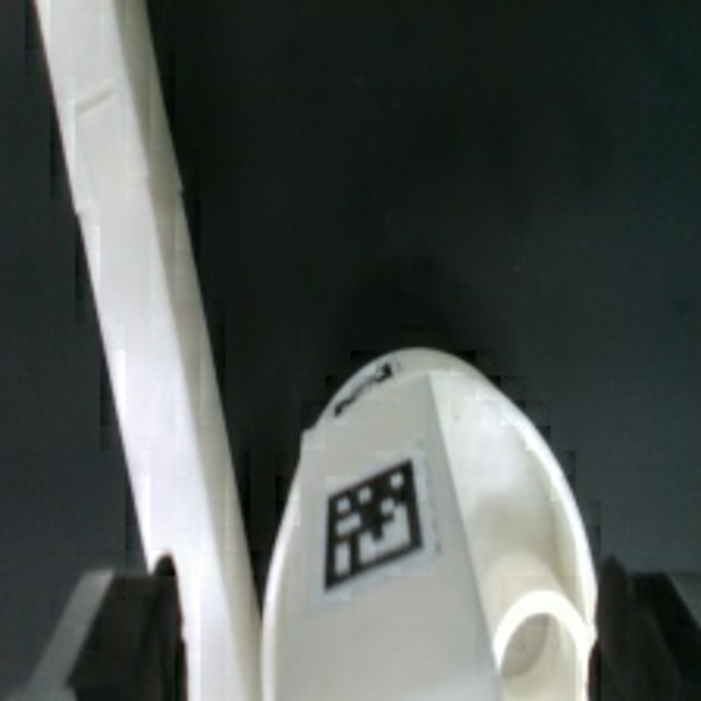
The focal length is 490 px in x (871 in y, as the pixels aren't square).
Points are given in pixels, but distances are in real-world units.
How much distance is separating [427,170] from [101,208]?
102 millimetres

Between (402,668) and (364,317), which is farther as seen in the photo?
(364,317)

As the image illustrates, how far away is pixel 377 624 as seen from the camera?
0.083 metres

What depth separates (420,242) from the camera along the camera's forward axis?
0.172 meters

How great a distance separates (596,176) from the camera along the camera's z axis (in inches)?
6.76

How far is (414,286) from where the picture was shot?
0.173 metres

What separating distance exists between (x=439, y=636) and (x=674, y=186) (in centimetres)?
14.8

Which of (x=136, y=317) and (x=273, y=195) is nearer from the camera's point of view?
(x=136, y=317)

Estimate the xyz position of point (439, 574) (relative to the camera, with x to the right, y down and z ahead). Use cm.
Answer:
(1.4, 2.2, 8.5)

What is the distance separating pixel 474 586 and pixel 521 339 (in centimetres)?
10.3

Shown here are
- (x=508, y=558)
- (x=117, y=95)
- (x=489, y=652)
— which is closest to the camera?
(x=489, y=652)

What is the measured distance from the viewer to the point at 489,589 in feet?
0.524

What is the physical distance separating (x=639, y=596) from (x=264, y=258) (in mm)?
128

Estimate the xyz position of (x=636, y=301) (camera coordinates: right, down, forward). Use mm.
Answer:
(99, -8, 174)

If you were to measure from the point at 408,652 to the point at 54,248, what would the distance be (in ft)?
0.496

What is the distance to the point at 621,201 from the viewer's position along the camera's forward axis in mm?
172

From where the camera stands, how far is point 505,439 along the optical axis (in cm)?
15.8

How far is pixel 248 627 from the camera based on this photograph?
0.159 metres

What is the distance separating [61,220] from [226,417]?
0.220ft

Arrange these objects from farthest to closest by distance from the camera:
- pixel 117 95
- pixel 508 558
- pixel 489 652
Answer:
pixel 508 558 → pixel 117 95 → pixel 489 652

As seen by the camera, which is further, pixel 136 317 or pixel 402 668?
pixel 136 317

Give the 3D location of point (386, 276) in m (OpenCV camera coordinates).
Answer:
(0.011, -0.013, 0.172)

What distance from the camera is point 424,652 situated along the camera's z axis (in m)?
0.076
